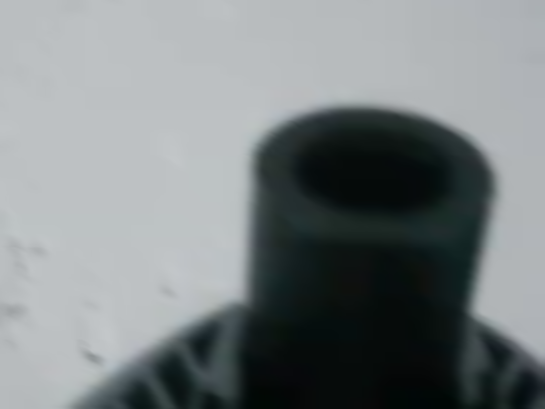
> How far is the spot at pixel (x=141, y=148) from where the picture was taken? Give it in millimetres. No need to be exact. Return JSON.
{"answer_mm": 280}
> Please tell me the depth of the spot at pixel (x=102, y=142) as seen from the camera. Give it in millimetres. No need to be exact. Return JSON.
{"answer_mm": 278}
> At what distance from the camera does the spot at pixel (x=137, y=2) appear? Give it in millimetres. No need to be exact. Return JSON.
{"answer_mm": 277}
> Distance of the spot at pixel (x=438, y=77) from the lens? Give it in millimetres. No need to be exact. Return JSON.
{"answer_mm": 291}
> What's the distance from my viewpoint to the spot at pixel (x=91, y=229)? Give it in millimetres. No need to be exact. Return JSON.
{"answer_mm": 280}
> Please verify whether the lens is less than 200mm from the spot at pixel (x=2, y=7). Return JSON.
{"answer": false}
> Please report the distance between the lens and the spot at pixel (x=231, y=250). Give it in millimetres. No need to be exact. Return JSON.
{"answer_mm": 286}
